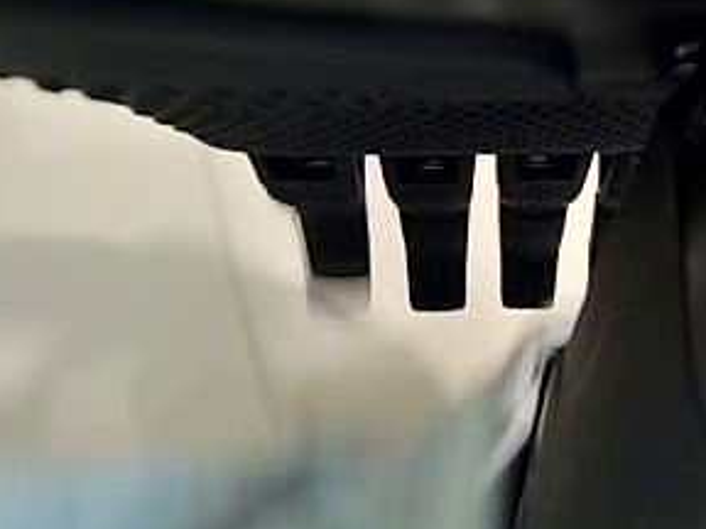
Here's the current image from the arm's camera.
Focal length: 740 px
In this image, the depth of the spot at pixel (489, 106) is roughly 7.2 cm.
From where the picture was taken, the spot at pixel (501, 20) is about 5.8 cm away.
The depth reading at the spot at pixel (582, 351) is 7.8 cm.
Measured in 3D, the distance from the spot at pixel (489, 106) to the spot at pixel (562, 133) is 1.1 cm.
